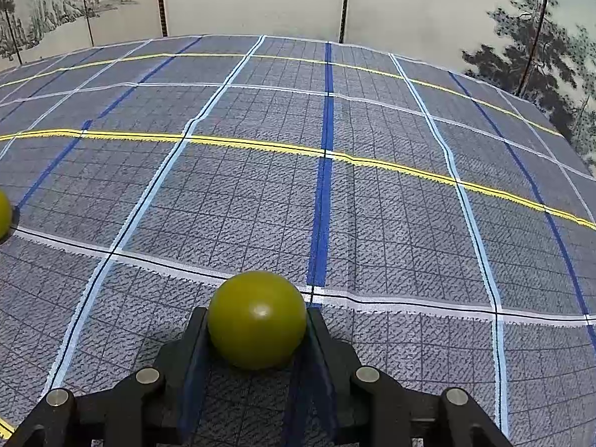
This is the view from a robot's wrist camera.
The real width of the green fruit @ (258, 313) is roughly 3.4 cm.
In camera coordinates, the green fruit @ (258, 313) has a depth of 9.6 cm.
